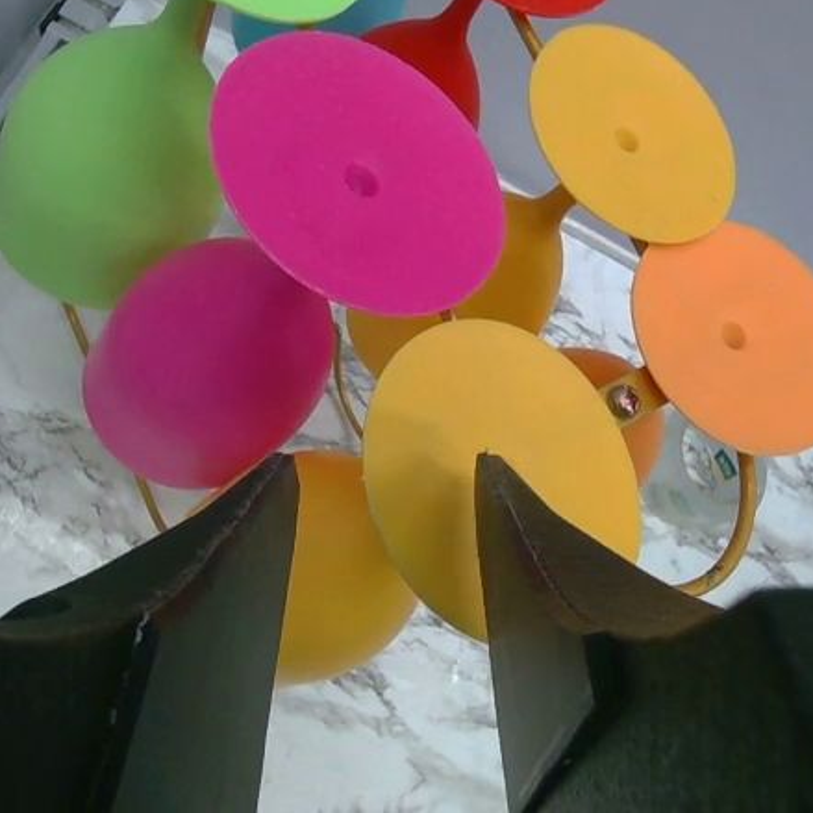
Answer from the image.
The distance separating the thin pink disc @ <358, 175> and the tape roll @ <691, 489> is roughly 48.7 cm.
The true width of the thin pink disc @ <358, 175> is 7.5 cm.
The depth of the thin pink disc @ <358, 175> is 17.2 cm.
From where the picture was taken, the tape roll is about 57.8 cm away.
